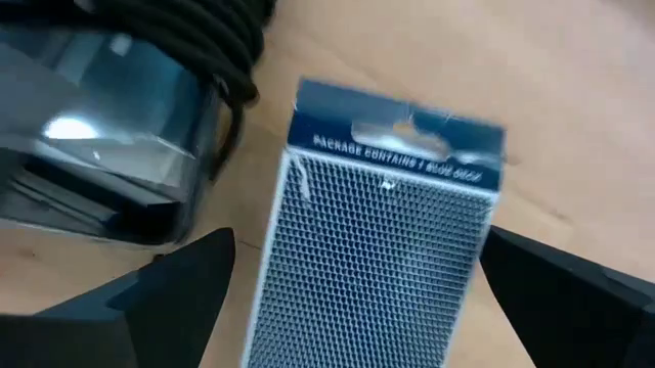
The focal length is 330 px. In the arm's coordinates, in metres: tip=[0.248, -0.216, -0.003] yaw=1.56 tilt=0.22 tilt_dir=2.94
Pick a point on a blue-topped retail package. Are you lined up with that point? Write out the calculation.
Blue-topped retail package: pixel (394, 225)
Where the gripper would land: (359, 241)
Error right in the picture ≈ 0.006 m
Error up in the picture ≈ 0.010 m
Picture right, in the arm's axes = (cos(yaw), sin(yaw)) = (cos(1.56), sin(1.56)) = (0.011, 1.000)
Picture up, in the arm's axes = (-sin(yaw), cos(yaw)) = (-1.000, 0.011)
Move = error right · picture right + error up · picture up = 0.006 · (0.011, 1.000) + 0.010 · (-1.000, 0.011) = (-0.010, 0.006) m
Target = tip + move = (0.248, -0.216) + (-0.010, 0.006) = (0.238, -0.210) m
Length of the move = √((-0.010)² + 0.006²) = 0.012 m
Lined up (within 0.02 m)? 0.012 < 0.02, so yes
